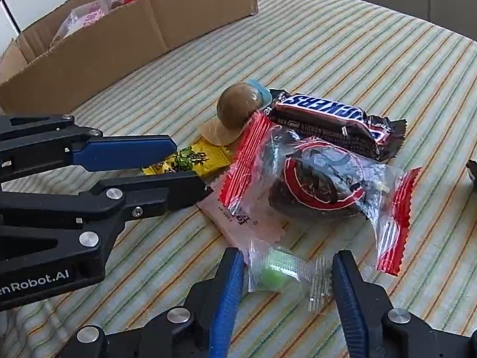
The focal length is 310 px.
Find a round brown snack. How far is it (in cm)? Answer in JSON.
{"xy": [237, 103], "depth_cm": 15.8}
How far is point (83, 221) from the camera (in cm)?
9.2
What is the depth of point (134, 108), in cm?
19.9
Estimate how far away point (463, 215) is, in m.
0.130
